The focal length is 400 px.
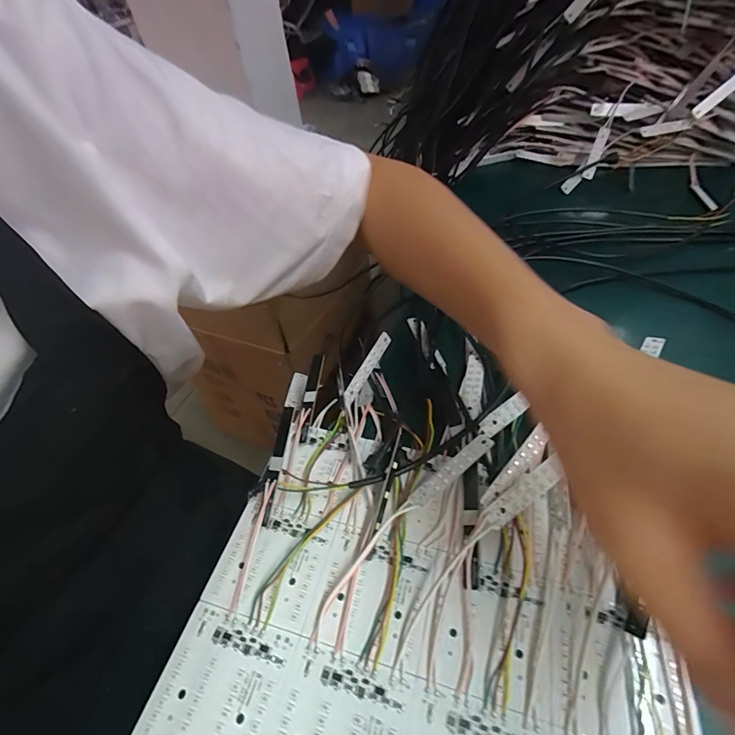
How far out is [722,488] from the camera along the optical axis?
0.10 meters

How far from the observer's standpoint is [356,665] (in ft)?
0.62

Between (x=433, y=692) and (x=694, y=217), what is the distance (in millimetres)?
480

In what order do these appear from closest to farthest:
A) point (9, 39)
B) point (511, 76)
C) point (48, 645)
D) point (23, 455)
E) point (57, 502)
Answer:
point (9, 39), point (23, 455), point (57, 502), point (48, 645), point (511, 76)

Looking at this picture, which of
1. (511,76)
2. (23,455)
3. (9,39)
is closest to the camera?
(9,39)

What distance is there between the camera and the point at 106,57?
0.17 metres

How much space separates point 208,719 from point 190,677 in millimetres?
20

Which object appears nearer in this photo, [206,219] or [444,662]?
[444,662]

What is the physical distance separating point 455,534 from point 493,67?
564mm

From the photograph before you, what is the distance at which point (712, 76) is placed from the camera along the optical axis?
467 mm

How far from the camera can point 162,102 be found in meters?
0.19

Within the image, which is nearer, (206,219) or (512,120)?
(206,219)

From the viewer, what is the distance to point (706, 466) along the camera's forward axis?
0.10 m

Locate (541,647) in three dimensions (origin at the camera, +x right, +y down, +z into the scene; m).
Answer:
(0.081, 0.130, 0.188)

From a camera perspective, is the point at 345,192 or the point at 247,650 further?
the point at 345,192

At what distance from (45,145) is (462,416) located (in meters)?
0.24

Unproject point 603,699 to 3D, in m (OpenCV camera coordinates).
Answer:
(0.101, 0.142, 0.173)

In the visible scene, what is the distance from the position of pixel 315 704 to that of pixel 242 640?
0.04 metres

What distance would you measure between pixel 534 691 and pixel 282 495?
155 millimetres

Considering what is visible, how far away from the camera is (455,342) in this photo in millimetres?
320

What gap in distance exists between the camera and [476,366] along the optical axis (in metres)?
0.29

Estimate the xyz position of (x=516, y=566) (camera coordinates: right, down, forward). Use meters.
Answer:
(0.077, 0.103, 0.210)

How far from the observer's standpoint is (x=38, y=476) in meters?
0.19
